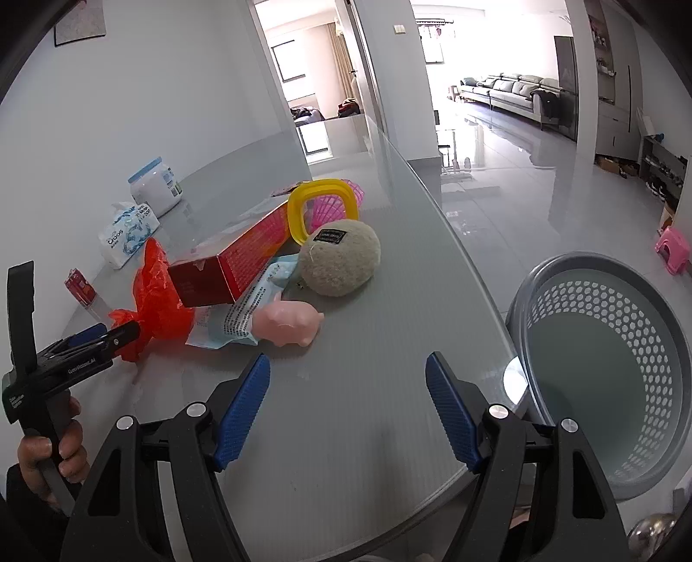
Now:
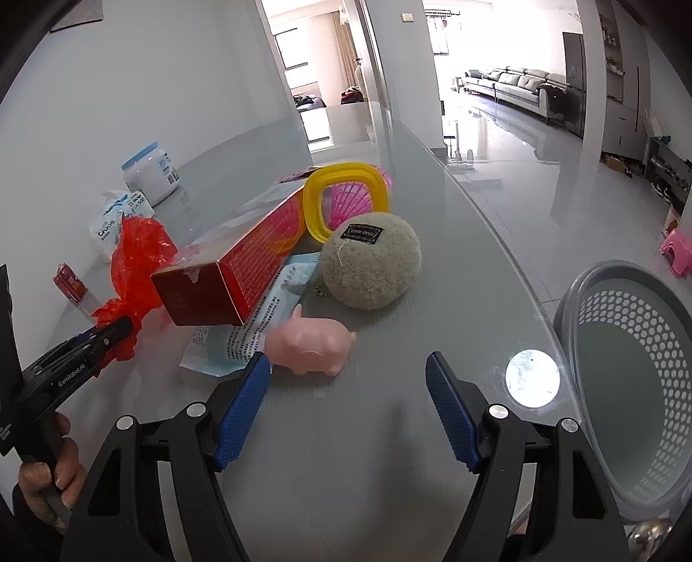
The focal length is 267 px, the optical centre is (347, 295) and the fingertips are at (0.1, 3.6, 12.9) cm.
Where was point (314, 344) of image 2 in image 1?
[288, 319]
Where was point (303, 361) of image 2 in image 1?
[281, 333]
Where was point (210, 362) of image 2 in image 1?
[210, 338]
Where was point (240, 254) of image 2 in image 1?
[234, 251]
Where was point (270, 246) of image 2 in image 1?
[258, 247]
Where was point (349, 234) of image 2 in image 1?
[320, 237]
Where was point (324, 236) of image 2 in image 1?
[303, 240]
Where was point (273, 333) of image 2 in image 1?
[259, 312]
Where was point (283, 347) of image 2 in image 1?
[265, 322]
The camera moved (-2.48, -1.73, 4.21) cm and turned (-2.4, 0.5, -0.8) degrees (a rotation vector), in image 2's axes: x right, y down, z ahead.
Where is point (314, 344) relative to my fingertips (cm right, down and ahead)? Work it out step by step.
In image 1: (288, 319)
Lens distortion: small
Without the rotation = (288, 319) rotated by (2.4, -0.5, 0.8) degrees = (285, 307)
Disparity in y = 307 - 344 = -37 px
Pixels from centre = 307 - 295 = 12 px
Depth = (focal length · move down - pixels from centre · move ahead) / disparity = (267 · (-1.73) - 12 · 4.21) / (-37) = (-461.91 - 50.52) / (-37) = -512.43 / (-37) = 13.8 cm
Right of the camera = (x - centre x) · depth / focal length = (314 - 347) · 13.8 / 267 = -1.7 cm
Down from the camera = (y - centre y) · depth / focal length = (344 - 295) · 13.8 / 267 = 2.5 cm
Offset = (right, down, depth) - fingertips = (-1.7, 2.5, 13.8) - (0.1, 3.6, 12.9) = (-1.8, -1.1, 0.9) cm
Between the fingers? maybe
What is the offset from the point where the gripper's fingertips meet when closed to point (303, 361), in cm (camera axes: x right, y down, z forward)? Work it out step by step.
In image 1: (281, 333)
Lens distortion: small
Without the rotation = (281, 333) rotated by (2.4, -0.5, 0.8) degrees = (278, 321)
Disparity in y = 321 - 361 = -40 px
Pixels from centre = 321 - 295 = 26 px
Depth = (focal length · move down - pixels from centre · move ahead) / disparity = (267 · (-1.73) - 26 · 4.21) / (-40) = (-461.91 - 109.46) / (-40) = -571.37 / (-40) = 14.3 cm
Right of the camera ≈ -2.4 cm
Down from the camera ≈ 3.7 cm
Offset = (right, down, depth) - fingertips = (-2.4, 3.7, 14.3) - (0.1, 3.6, 12.9) = (-2.5, 0.1, 1.4) cm
Between the fingers? maybe
